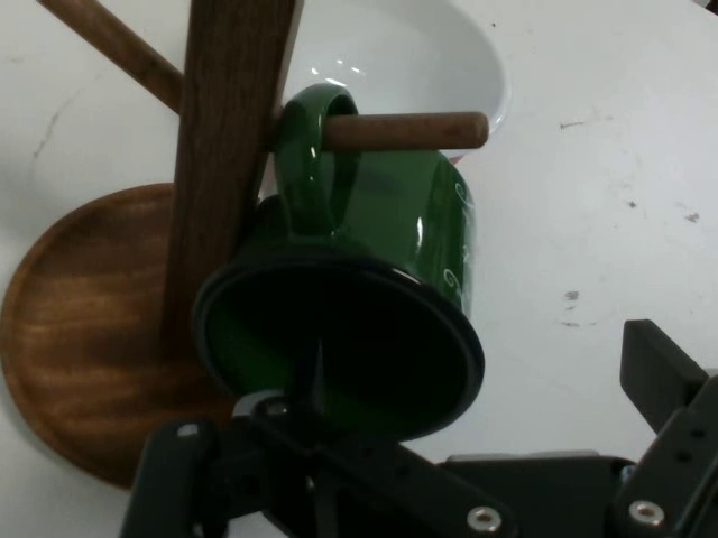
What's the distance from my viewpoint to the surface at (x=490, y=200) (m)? 0.413 metres
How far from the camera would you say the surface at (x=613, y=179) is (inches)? 18.2 inches
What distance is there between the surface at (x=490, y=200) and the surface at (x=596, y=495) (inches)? 12.6 inches
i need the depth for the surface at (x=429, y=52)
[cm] 39.3 centimetres
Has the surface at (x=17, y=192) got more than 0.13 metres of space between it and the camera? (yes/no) yes
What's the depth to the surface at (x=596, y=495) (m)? 0.106 metres
